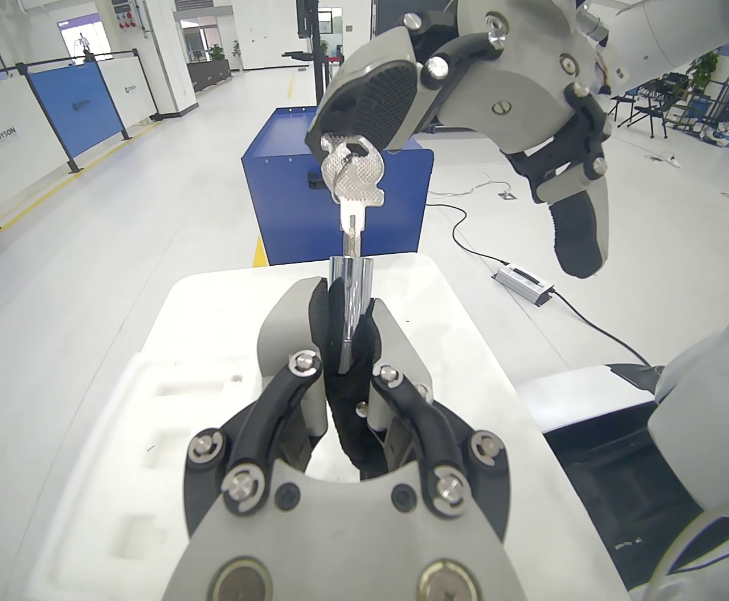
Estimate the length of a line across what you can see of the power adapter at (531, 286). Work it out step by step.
Physical size: about 28.5 cm
Edges: (500, 268), (550, 298)
Size in pixels = sqrt((550 - 500)^2 + (298 - 268)^2) = 58 px
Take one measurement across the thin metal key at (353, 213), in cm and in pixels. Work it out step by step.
Physical size: about 5.1 cm
Edges: (352, 136), (354, 256)
Size in pixels = sqrt((354 - 352)^2 + (256 - 136)^2) = 120 px
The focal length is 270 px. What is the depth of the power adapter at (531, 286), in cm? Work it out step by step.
Depth = focal length * physical size / size in pixels = 270 * 28.5 / 58 = 132.7 cm
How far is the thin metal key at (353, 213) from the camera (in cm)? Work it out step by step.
Depth = focal length * physical size / size in pixels = 270 * 5.1 / 120 = 11.5 cm
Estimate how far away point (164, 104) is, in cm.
473.2
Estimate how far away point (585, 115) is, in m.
0.110
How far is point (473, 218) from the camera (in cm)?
204.3
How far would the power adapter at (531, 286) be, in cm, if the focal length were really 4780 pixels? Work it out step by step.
Depth = focal length * physical size / size in pixels = 4780 * 28.5 / 58 = 2348.8 cm
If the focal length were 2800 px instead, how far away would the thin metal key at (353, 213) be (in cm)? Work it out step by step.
Depth = focal length * physical size / size in pixels = 2800 * 5.1 / 120 = 119.0 cm
